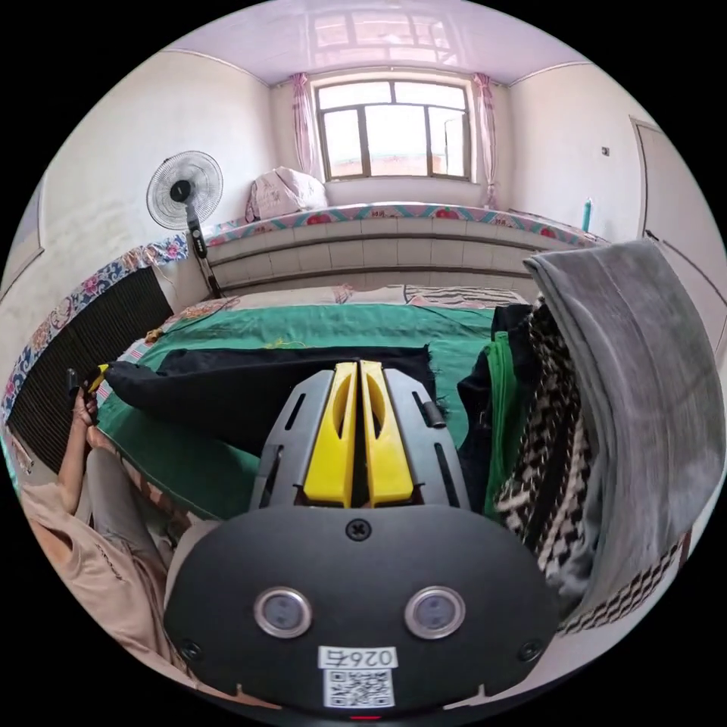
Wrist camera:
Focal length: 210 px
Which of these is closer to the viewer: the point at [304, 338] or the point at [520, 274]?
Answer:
The point at [304, 338]
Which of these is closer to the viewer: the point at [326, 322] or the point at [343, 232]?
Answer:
The point at [326, 322]
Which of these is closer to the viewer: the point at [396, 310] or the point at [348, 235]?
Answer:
The point at [396, 310]
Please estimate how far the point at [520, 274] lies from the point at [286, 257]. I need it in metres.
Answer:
4.25 meters
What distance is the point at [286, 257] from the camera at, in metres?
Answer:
3.19 meters
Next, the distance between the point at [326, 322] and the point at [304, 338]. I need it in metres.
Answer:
0.24 meters
